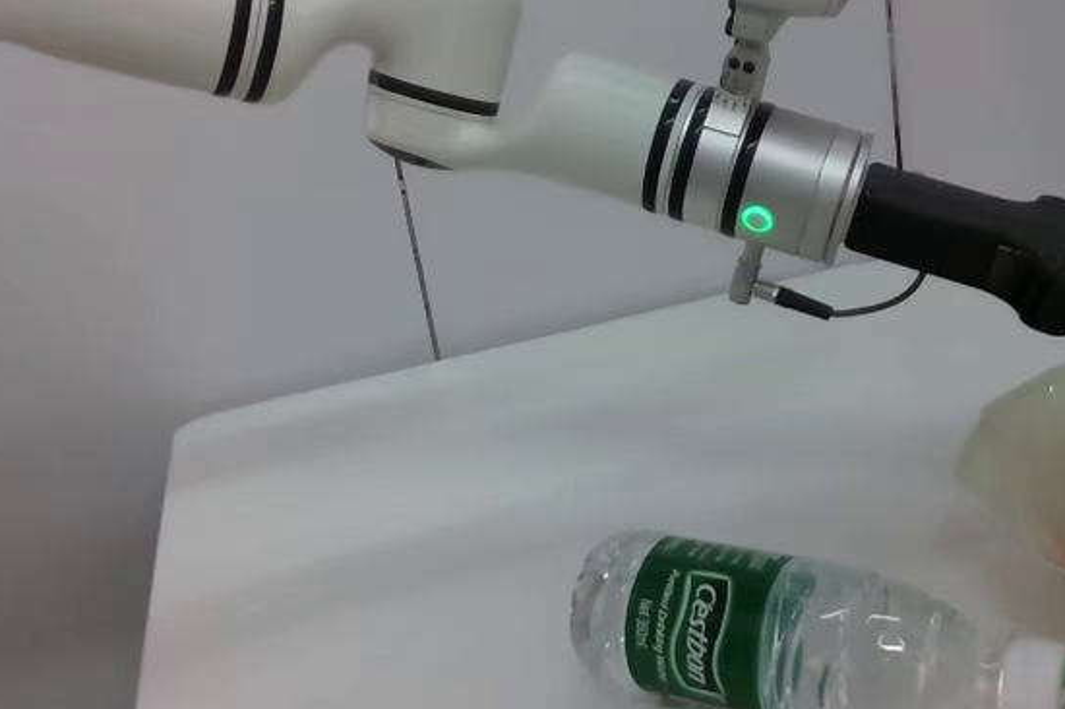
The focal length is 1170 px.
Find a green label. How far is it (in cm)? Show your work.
Position in the image: (699, 595)
Edges: (689, 698), (716, 545)
Span in the image = sqrt((716 - 689)**2 + (698 - 545)**2) = 155 px
Physical span ~ 5.5 cm
Distance from the camera = focal length * physical span / span in the image = 1170 * 5.5 / 155 = 41.5 cm
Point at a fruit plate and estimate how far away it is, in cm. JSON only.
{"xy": [1036, 446], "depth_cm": 53.3}
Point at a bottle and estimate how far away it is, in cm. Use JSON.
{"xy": [833, 653], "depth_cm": 40.0}
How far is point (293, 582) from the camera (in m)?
0.591
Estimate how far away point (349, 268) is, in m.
0.865
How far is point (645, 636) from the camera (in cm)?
42.8
